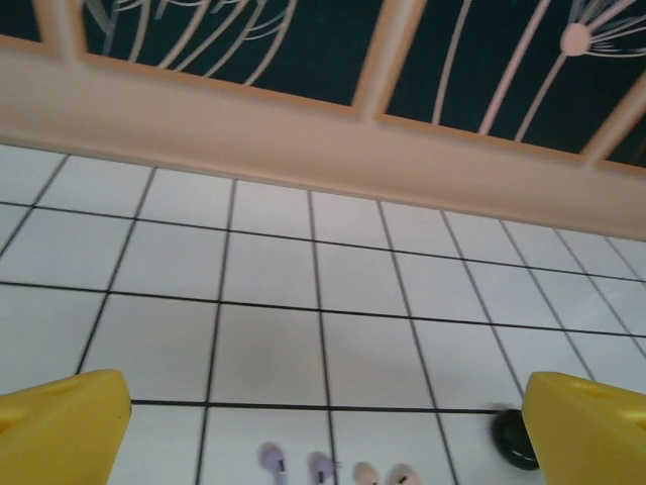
In terms of distance to the camera, between pixel (241, 77) and pixel (314, 188) the larger belongs to pixel (314, 188).
Measured from the camera, the farther of pixel (619, 77) and pixel (458, 443) is pixel (619, 77).
Measured from the camera, the farther of pixel (381, 206) and pixel (239, 350) is pixel (381, 206).
Going straight from pixel (458, 443) to pixel (381, 206) covers 12.4 inches.
The camera is separated from pixel (194, 281) by 15.5 inches.
A string stretched from pixel (314, 188) to pixel (241, 77) would measure 6.7 inches.
